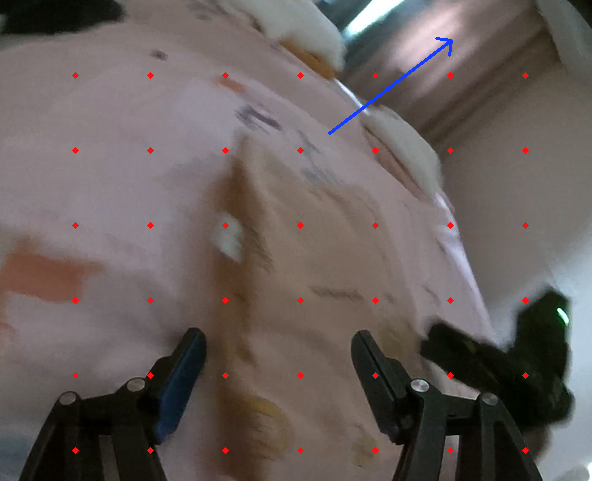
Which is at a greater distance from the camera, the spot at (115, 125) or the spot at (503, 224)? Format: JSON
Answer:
{"value": "spot at (503, 224)"}
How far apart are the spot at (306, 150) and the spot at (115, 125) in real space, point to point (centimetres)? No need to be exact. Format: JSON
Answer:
{"value_cm": 26}
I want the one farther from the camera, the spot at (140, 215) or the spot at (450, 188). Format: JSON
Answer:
{"value": "spot at (450, 188)"}
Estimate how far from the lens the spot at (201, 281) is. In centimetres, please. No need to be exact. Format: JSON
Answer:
{"value_cm": 13}
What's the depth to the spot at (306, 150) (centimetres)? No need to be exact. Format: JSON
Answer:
{"value_cm": 35}
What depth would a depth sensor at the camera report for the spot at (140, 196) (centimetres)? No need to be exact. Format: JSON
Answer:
{"value_cm": 13}
